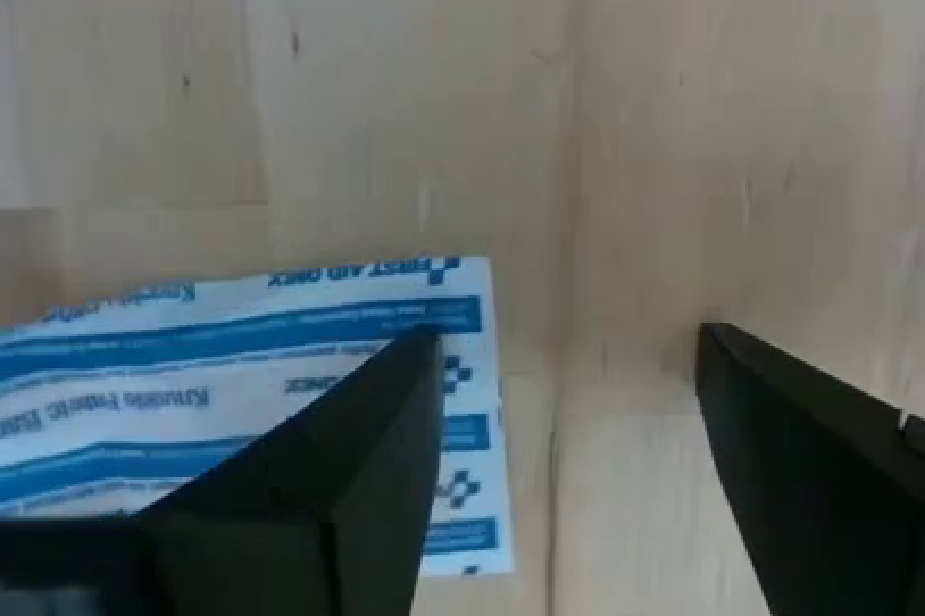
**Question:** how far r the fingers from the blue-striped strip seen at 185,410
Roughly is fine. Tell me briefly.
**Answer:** Approximately 6cm.

